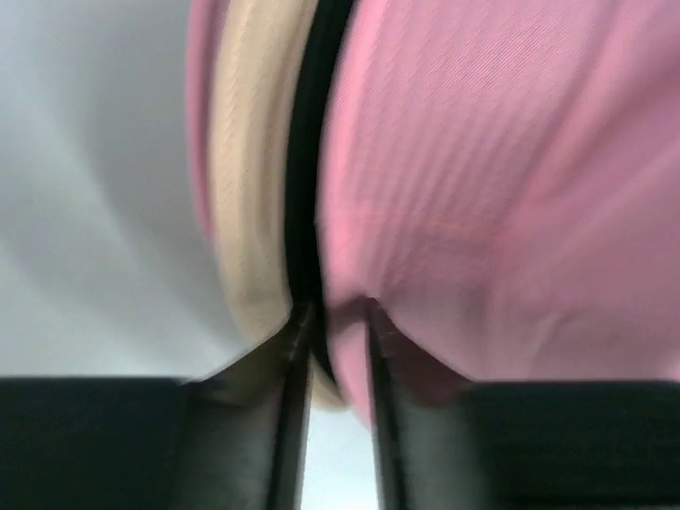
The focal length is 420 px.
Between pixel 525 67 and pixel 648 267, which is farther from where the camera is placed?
pixel 648 267

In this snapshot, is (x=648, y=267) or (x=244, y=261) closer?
(x=244, y=261)

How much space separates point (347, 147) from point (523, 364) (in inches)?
4.73

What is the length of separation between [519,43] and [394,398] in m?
0.12

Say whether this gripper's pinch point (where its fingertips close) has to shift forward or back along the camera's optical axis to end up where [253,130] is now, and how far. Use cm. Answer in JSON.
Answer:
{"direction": "back", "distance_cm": 2.4}

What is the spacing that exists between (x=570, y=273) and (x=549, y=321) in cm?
2.2

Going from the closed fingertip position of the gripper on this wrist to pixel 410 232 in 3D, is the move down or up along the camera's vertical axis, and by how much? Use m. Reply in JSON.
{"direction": "up", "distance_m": 0.028}

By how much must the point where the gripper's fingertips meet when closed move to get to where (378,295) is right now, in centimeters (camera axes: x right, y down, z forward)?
(1.6, -0.3, 1.3)

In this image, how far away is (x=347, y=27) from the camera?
0.405 ft

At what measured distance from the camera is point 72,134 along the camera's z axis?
0.15 m

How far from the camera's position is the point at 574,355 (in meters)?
0.18

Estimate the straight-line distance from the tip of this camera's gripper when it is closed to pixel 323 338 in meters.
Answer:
0.01

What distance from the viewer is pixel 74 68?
149mm

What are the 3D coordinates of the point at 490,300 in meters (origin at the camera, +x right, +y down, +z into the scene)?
(0.063, 0.018, 0.176)

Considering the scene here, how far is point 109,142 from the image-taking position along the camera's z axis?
6.28 inches

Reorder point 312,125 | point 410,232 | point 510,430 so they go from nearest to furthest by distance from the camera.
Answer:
point 510,430
point 312,125
point 410,232

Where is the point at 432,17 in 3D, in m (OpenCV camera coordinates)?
(0.028, -0.076, 0.129)

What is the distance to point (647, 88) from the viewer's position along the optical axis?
0.495 ft

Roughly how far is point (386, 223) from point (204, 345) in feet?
0.35

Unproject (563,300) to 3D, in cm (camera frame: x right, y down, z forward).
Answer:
(9.4, 1.8, 17.4)

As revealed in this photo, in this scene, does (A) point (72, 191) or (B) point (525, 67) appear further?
(A) point (72, 191)

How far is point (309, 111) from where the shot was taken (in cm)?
13.1

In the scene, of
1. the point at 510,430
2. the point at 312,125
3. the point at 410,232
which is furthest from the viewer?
the point at 410,232

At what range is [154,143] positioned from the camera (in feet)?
0.54

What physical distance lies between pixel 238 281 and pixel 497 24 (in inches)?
4.76

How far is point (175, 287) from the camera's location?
184mm

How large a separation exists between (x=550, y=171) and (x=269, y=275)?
0.12 m
